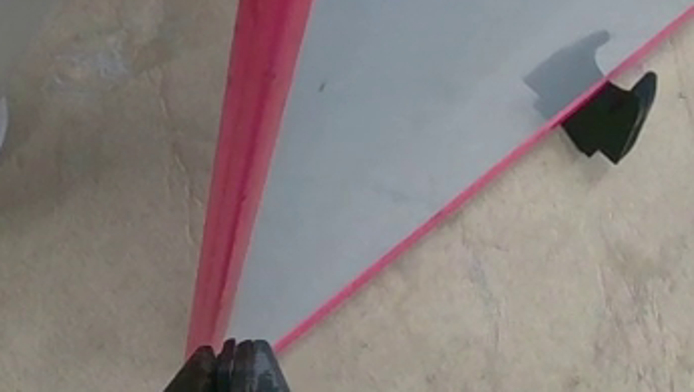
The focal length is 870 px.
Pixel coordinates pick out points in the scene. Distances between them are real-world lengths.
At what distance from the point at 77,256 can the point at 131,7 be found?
0.069m

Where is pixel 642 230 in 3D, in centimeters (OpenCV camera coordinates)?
(10.4, 1.2, 31.4)

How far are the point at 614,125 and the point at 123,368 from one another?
0.574 ft

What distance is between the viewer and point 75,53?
0.721 ft

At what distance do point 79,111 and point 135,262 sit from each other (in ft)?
0.136

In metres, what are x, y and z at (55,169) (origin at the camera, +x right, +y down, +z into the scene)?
(-0.074, -0.007, 0.212)

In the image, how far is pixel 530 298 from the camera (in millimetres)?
282

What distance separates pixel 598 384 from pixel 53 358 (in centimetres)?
17.8

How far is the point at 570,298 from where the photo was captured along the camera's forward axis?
291mm

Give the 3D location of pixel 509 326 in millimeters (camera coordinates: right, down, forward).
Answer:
(51, 41, 277)

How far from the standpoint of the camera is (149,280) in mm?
220

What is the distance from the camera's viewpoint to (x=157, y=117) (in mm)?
228

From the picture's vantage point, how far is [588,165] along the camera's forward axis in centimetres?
30.5

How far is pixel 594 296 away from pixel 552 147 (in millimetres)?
52

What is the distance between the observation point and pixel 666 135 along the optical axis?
1.075ft

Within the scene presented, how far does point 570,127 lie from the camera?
301 mm

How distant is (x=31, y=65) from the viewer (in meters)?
0.213
